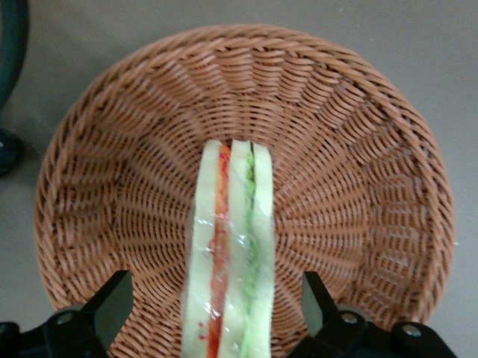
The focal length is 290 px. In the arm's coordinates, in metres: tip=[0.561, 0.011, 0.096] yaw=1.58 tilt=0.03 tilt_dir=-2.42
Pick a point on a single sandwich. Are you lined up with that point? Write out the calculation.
Single sandwich: at (232, 247)
Where the gripper would land: (219, 275)
Error right in the picture: about 0.007 m
Error up in the picture: about 0.014 m
Picture right, in the arm's axes = (cos(yaw), sin(yaw)) = (cos(1.58), sin(1.58)) = (-0.009, 1.000)
Picture up, in the arm's axes = (-sin(yaw), cos(yaw)) = (-1.000, -0.009)
Move = error right * picture right + error up * picture up = 0.007 * (-0.009, 1.000) + 0.014 * (-1.000, -0.009) = (-0.014, 0.007) m
New position = tip + move = (0.561, 0.011) + (-0.014, 0.007) = (0.547, 0.018) m
Length of the move = sqrt((-0.014)^2 + 0.007^2) = 0.016 m
Lined up (within 0.02 m)? 0.016 < 0.02, so yes
